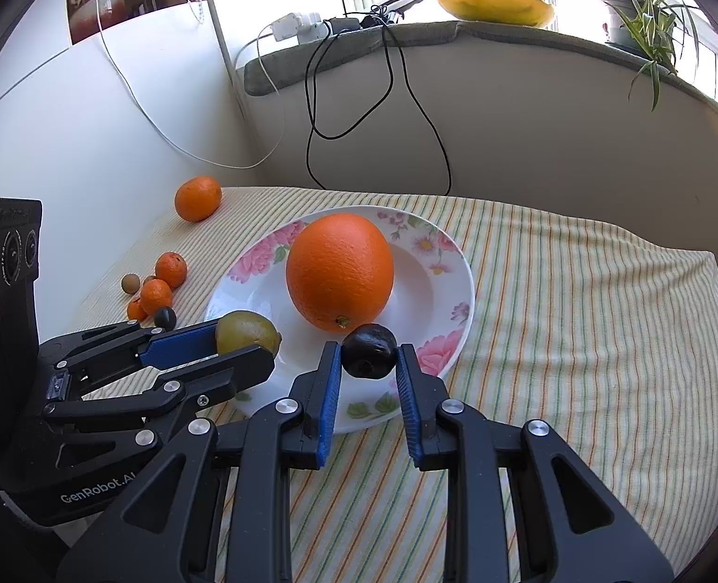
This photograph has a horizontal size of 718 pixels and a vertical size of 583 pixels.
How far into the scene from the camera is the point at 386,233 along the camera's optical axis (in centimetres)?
21.2

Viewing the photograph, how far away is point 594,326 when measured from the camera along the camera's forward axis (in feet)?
0.477

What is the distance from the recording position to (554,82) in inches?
9.30

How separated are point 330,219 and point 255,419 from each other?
0.123m

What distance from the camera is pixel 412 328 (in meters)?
0.165

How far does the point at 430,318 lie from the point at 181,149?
515 mm

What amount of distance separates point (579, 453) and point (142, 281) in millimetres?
446

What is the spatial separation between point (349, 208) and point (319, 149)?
0.337 meters

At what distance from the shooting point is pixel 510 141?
33.7cm

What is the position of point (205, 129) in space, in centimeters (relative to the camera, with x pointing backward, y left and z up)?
(-43.7, 30.3, 31.1)

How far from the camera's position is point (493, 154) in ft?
1.204

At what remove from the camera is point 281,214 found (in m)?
0.303

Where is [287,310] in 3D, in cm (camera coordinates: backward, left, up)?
(-20.4, 5.2, -1.4)

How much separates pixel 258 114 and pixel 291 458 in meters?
0.604

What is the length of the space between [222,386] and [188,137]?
0.522 meters

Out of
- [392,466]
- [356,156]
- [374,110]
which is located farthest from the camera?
[356,156]

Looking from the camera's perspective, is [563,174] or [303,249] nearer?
[303,249]

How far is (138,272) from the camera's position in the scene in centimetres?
30.7

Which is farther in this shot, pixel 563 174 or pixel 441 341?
pixel 563 174

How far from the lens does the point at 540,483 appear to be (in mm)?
45

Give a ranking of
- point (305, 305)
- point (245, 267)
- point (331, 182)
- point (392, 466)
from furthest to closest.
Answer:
point (331, 182) → point (245, 267) → point (305, 305) → point (392, 466)

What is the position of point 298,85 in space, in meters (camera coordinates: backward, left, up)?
(-0.398, 0.107, 0.356)

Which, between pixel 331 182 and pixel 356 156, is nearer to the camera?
pixel 356 156
